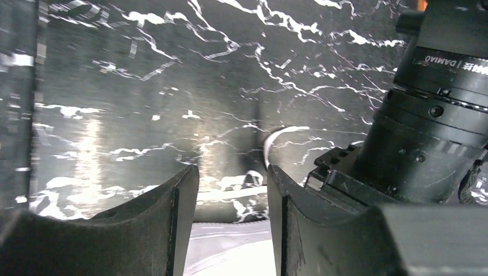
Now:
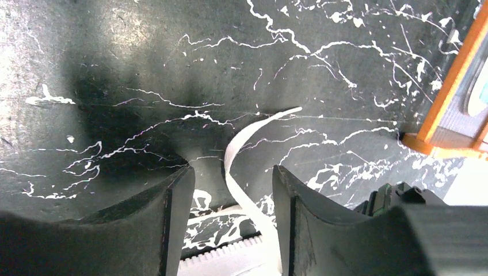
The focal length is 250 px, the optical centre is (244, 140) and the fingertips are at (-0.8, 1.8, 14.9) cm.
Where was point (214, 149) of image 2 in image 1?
[260, 145]
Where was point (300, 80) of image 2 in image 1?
[304, 108]
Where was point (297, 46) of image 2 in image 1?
[298, 90]
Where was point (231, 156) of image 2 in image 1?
[266, 151]
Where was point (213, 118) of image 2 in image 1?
[258, 128]
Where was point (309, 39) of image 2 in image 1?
[305, 86]
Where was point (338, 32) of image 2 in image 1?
[321, 81]
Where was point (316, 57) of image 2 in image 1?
[311, 95]
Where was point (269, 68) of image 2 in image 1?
[284, 101]
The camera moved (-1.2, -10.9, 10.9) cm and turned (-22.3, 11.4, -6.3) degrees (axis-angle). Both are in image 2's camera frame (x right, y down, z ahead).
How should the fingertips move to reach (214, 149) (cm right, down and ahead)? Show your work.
In image 1: (260, 145)
Lens distortion: small
Corrected for the turn = (260, 145) rotated by (22.3, -11.4, 6.3) degrees = (214, 42)
Shift in y = 42 - 149 = -107 px
Pixels from centre = 42 - 140 = -98 px
Depth = (focal length * move down - pixels from centre * move ahead) / shift = (250 * (-10.9) - (-98) * 10.9) / (-107) = (-2725 - (-1068.2)) / (-107) = -1656.8 / (-107) = 15.5 cm
Right of the camera = (x - centre x) * depth / focal length = (214 - 244) * 15.5 / 250 = -1.9 cm
Down from the camera = (y - centre y) * depth / focal length = (149 - 140) * 15.5 / 250 = 0.6 cm
Offset = (right, down, depth) - fingertips = (-1.9, 0.6, 15.5) - (-0.8, 1.8, 14.9) = (-1.1, -1.2, 0.6) cm
Would the fingertips close on that exact spot? maybe
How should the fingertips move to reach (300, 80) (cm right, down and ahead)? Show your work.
In image 1: (304, 108)
Lens distortion: small
Corrected for the turn = (304, 108) rotated by (22.3, -11.4, 6.3) degrees = (266, 6)
Shift in y = 6 - 80 = -74 px
Pixels from centre = 6 - 140 = -134 px
Depth = (focal length * move down - pixels from centre * move ahead) / shift = (250 * (-10.9) - (-134) * 10.9) / (-74) = (-2725 - (-1460.6)) / (-74) = -1264.4 / (-74) = 17.1 cm
Right of the camera = (x - centre x) * depth / focal length = (300 - 244) * 17.1 / 250 = 3.8 cm
Down from the camera = (y - centre y) * depth / focal length = (80 - 140) * 17.1 / 250 = -4.1 cm
Offset = (right, down, depth) - fingertips = (3.8, -4.1, 17.1) - (-0.8, 1.8, 14.9) = (4.6, -5.9, 2.2) cm
Would the fingertips close on that exact spot? no
